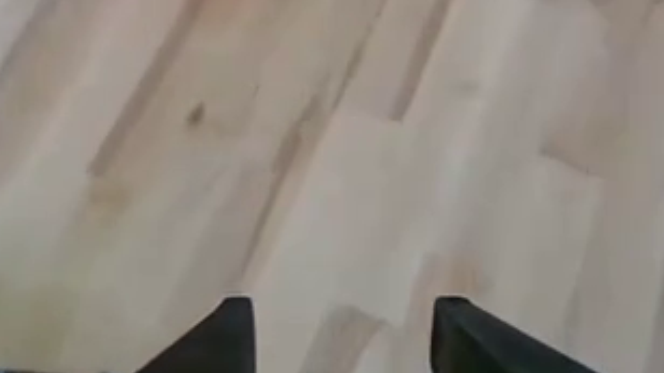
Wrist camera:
Prompt: Need depth of the surface at (516,48) from the camera.
[A] 31.1 cm
[B] 49.7 cm
Response: B

Prompt: What is the distance between the camera and the surface at (581,188)?
[A] 45.1 cm
[B] 89.5 cm
[C] 22.7 cm
[D] 177.7 cm
Response: A

Prompt: How far is the surface at (160,162) from me, looking through this camera?
[A] 44.8 cm
[B] 23.7 cm
Response: A

Prompt: the depth at the surface at (537,139)?
[A] 46.6 cm
[B] 86.6 cm
Response: A

Prompt: distance camera the surface at (218,31)
[A] 49.4 cm
[B] 23.8 cm
[C] 102.7 cm
Response: A

Prompt: Camera-to-surface at (376,218) range?
[A] 43.7 cm
[B] 77.7 cm
Response: A

Prompt: What's the distance to the surface at (335,93) from the camera position?
[A] 87.5 cm
[B] 47.6 cm
[C] 295.8 cm
[D] 160.8 cm
Response: B

